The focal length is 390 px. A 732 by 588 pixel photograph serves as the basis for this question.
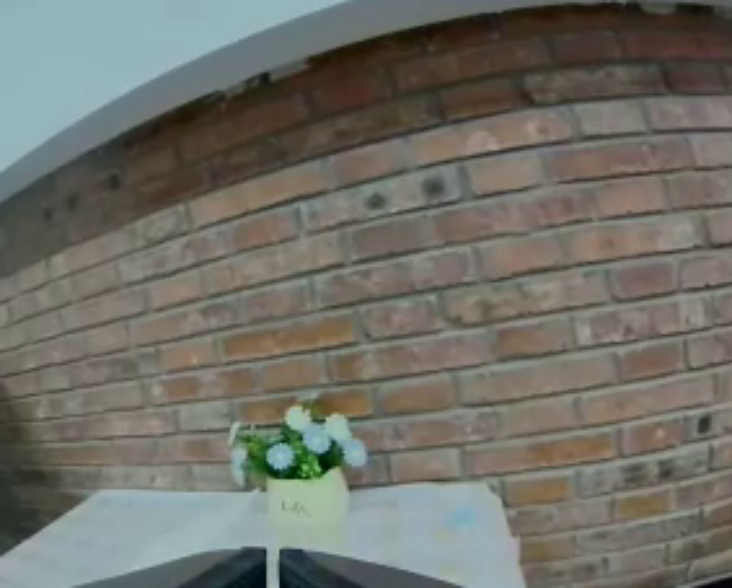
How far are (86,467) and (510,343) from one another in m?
0.881

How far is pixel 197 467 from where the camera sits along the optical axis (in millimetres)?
629

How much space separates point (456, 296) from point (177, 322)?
1.520 ft

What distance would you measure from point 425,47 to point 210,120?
1.174 ft

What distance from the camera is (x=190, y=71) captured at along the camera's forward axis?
1.597 feet

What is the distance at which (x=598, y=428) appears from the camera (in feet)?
1.819

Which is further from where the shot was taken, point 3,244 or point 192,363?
point 3,244

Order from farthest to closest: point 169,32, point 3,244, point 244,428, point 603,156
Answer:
point 3,244, point 244,428, point 603,156, point 169,32

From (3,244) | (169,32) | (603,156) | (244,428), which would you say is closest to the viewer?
(169,32)

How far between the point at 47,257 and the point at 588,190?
0.985 m

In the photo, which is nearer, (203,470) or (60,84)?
(60,84)

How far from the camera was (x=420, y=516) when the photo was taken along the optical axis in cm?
50.1

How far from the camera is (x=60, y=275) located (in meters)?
0.654

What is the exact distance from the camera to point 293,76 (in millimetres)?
592

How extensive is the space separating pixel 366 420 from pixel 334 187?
1.190 feet

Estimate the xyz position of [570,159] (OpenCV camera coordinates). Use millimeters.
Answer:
(298, -198, 555)

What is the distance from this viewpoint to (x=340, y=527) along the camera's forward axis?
496 mm

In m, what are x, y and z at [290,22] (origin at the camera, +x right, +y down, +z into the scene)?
(-0.081, -0.348, 0.454)

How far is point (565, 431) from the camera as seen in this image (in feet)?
1.840

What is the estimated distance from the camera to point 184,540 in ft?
1.587

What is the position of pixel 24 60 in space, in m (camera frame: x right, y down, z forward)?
(-0.570, -0.447, 0.494)

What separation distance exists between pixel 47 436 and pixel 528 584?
3.469ft
